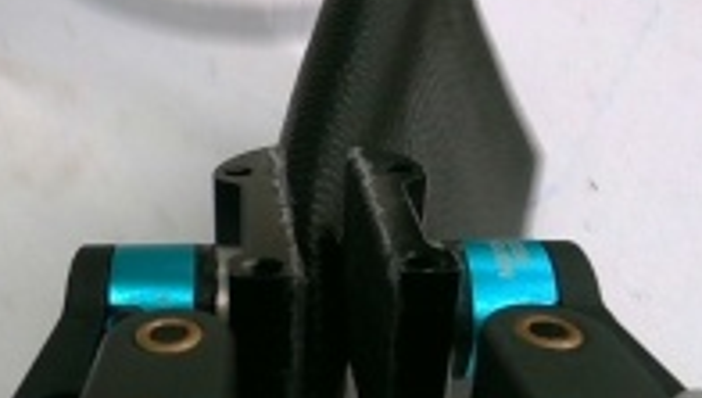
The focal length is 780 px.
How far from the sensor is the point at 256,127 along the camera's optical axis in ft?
0.783

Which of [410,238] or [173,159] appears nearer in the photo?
[410,238]

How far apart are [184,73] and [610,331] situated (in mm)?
194

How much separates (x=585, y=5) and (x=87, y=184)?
0.674 feet

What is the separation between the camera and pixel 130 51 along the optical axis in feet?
0.822

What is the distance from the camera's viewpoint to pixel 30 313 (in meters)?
0.181

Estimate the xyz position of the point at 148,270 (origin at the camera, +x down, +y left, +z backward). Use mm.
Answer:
(9, 25, -93)

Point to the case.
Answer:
(395,62)

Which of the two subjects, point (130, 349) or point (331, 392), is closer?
point (130, 349)

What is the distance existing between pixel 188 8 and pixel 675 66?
0.176 meters

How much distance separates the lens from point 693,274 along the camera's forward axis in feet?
0.769

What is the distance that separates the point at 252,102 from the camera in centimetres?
24.6

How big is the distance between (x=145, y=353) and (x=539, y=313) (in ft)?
0.131

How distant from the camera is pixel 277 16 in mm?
264

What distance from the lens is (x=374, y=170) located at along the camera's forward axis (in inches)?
4.34

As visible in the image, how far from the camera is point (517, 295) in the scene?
91mm

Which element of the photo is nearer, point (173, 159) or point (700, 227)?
point (173, 159)

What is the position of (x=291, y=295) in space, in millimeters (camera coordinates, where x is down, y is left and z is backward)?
(11, 7, -89)
